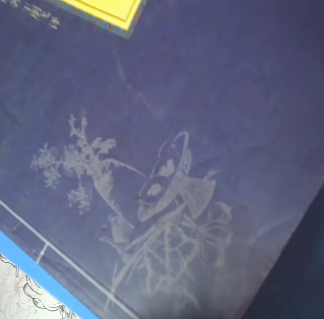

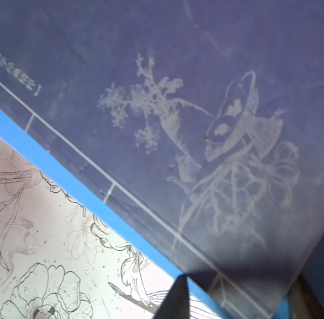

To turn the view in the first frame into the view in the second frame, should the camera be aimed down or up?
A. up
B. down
B.
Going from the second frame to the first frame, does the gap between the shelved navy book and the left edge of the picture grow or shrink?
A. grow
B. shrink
B.
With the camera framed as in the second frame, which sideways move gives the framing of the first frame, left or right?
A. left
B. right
B.
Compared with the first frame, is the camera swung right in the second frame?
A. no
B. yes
A.
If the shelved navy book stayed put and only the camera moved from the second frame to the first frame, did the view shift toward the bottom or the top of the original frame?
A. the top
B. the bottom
A.
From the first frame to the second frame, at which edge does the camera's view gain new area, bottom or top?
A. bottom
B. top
A.
